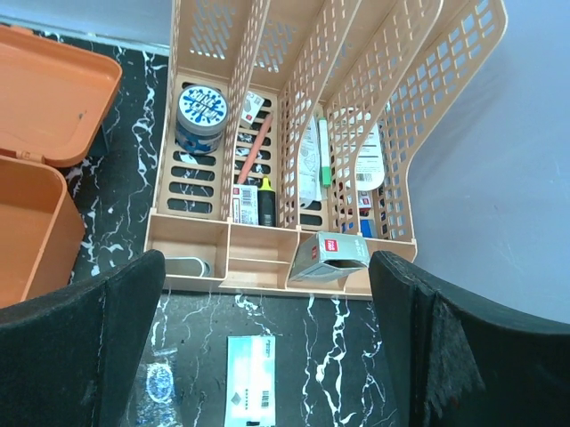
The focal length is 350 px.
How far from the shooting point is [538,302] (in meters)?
0.38

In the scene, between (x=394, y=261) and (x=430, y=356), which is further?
(x=394, y=261)

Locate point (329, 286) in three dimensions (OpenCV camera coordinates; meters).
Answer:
(0.057, 0.091, 0.457)

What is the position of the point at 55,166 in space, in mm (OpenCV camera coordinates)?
(-213, -46, 321)

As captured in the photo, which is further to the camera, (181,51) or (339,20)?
(181,51)

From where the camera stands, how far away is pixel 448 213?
510mm

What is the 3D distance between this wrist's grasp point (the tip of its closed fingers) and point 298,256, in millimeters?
258

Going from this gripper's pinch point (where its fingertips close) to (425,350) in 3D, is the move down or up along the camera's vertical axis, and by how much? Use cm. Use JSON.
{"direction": "down", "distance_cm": 2.0}

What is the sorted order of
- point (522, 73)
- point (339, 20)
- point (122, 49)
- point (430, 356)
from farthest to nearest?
point (122, 49) > point (522, 73) > point (339, 20) > point (430, 356)

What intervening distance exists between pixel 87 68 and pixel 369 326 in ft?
1.58

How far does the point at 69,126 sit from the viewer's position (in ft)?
1.18

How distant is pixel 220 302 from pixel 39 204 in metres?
0.23

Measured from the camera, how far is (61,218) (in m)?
0.30

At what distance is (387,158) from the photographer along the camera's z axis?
530mm

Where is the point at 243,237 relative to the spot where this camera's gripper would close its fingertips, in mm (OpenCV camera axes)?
(-43, 9, 274)

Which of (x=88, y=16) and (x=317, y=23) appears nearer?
(x=317, y=23)

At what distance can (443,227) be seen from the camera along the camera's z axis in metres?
0.52

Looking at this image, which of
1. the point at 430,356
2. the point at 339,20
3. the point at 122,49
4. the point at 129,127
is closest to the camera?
the point at 430,356

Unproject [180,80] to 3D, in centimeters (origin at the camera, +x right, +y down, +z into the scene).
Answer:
(-15.4, -20.0, 51.1)

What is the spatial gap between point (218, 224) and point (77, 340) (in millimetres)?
301

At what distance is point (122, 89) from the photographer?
48.9 centimetres

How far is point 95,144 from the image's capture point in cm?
40.6

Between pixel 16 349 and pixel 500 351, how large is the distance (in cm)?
8.9

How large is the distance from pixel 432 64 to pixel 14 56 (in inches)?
19.44

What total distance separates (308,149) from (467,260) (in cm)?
27.0

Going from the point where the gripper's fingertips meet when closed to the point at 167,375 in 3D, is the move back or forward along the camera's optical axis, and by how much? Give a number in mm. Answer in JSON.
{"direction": "forward", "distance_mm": 228}

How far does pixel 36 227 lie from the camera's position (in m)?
0.39
